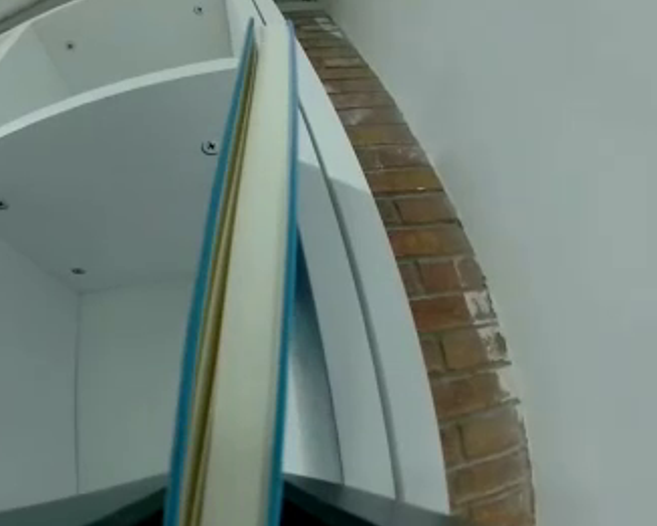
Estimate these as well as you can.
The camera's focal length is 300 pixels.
**Question:** Between the surface at <57, 454> and the surface at <158, 321>, how far is it? Reply in plain English.
**Answer:** From the surface at <158, 321> to the surface at <57, 454> it is 7.7 inches.

**Question:** In terms of depth, which comes first from the camera: the surface at <389, 357> or the surface at <111, 103>? Reply in plain English.
**Answer:** From the camera's viewpoint, the closer of the surface at <389, 357> and the surface at <111, 103> is the surface at <389, 357>.

**Question:** What is the true 3D distance from the surface at <111, 103> to the surface at <389, 357>? Reply in plain English.
**Answer:** Going straight from the surface at <111, 103> to the surface at <389, 357> covers 8.0 inches.

**Question:** Is the surface at <37, 402> in excess of 4 inches from the lens?
**Answer:** Yes

**Question:** What is the depth value of the surface at <220, 111>? Reply in plain English.
**Answer:** Along the camera's viewing axis, the surface at <220, 111> is 7.3 inches out.

**Question:** Distance of the surface at <158, 321> from the lens? Reply in plain English.
**Answer:** The z-distance from the camera to the surface at <158, 321> is 12.6 inches.

**Question:** Find the depth of the surface at <73, 438>. Reply in plain English.
**Answer:** The surface at <73, 438> has a depth from the camera of 9.0 inches.

